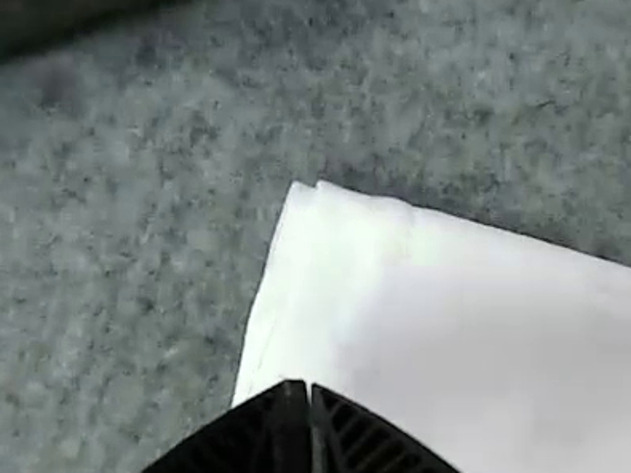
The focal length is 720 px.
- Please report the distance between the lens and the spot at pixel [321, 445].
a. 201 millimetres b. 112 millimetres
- b
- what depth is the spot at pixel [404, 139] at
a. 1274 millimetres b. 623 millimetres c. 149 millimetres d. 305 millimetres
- c
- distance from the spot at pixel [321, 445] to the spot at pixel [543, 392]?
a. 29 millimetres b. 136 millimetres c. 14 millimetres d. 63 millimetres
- d
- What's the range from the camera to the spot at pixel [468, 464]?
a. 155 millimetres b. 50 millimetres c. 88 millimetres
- a
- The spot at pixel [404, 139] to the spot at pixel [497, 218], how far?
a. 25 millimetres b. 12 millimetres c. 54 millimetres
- a
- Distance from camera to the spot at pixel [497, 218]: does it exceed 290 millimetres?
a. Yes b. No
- b
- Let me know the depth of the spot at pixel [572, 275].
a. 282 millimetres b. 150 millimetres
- b
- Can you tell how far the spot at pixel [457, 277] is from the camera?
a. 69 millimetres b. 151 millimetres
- b
